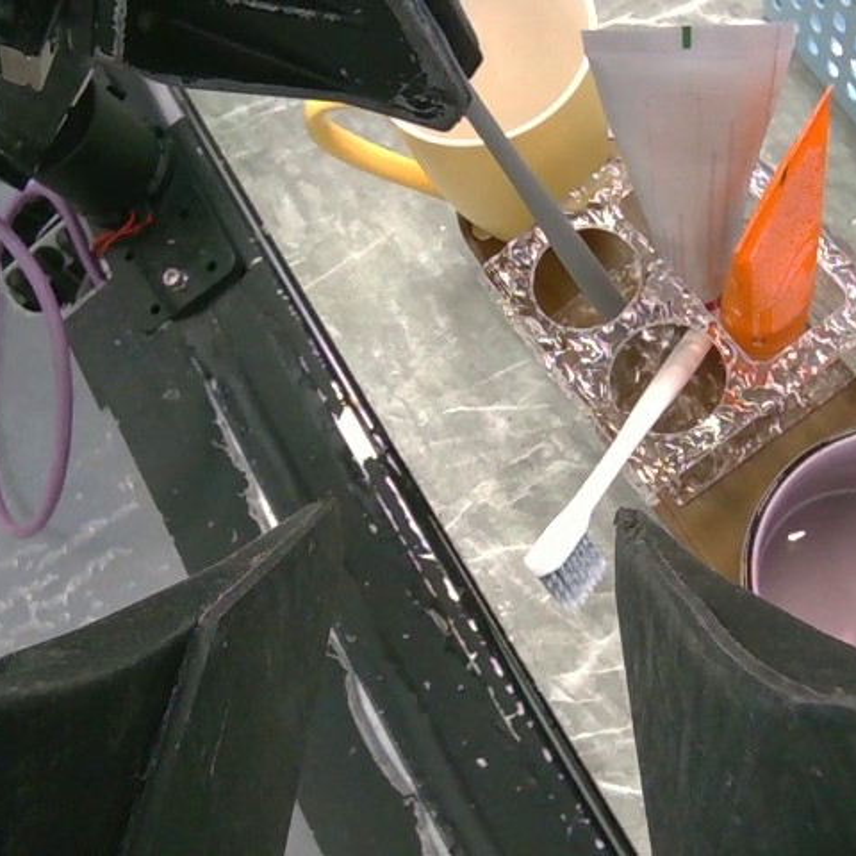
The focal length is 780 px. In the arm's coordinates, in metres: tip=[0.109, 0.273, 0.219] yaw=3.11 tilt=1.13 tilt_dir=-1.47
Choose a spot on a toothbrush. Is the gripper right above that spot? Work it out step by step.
Toothbrush: at (564, 560)
Going straight down, the gripper lands at: (524, 539)
Offset right in the picture ~ 0.010 m
Offset up in the picture ~ -0.006 m
Picture right, in the arm's axes = (cos(yaw), sin(yaw)) = (cos(3.11), sin(3.11)) = (-1.000, 0.032)
Picture up, in the arm's axes = (-sin(yaw), cos(yaw)) = (-0.032, -1.000)
Move = offset right * picture right + offset up * picture up = 0.010 * (-1.000, 0.032) + (-0.006) * (-0.032, -1.000) = (-0.010, 0.006) m
Goal = tip + move = (0.109, 0.273) + (-0.010, 0.006) = (0.099, 0.279) m
Distance to move = sqrt((-0.010)**2 + 0.006**2) = 0.012 m
Lined up (within 0.02 m)? 0.012 < 0.02, so yes
